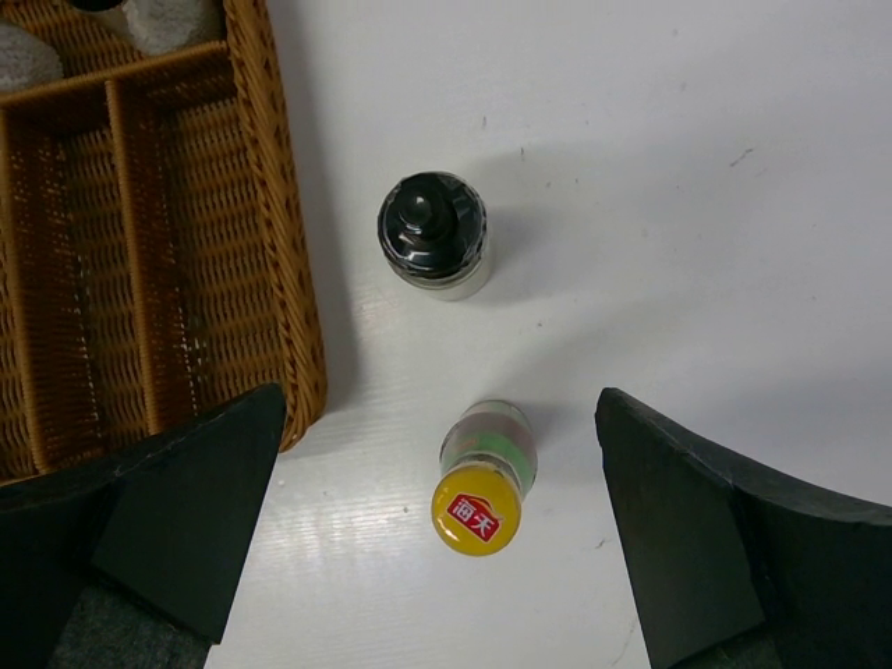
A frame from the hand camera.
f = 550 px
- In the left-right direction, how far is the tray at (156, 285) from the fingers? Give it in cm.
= left by 20
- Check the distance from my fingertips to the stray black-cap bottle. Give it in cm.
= 14
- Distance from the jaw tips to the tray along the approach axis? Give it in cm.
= 18
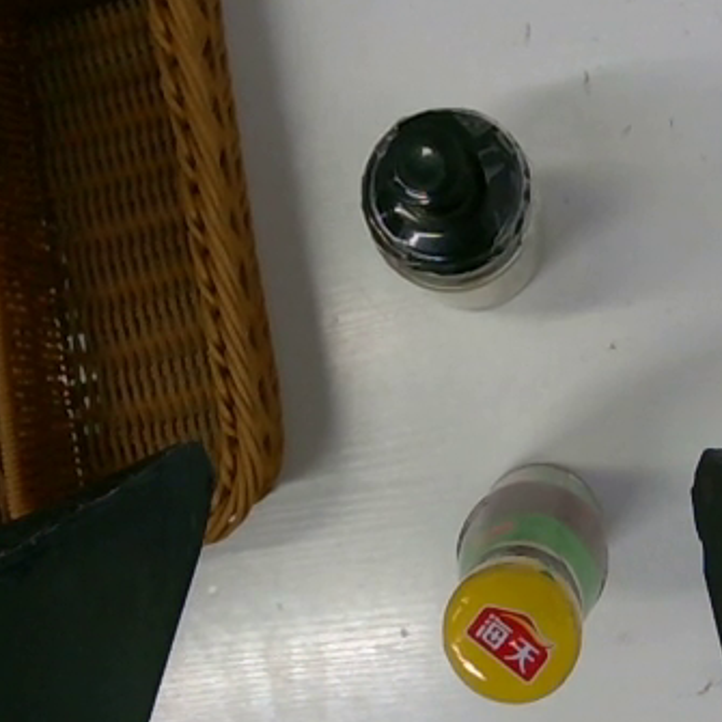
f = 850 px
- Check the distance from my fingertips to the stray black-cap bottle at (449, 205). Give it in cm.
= 14
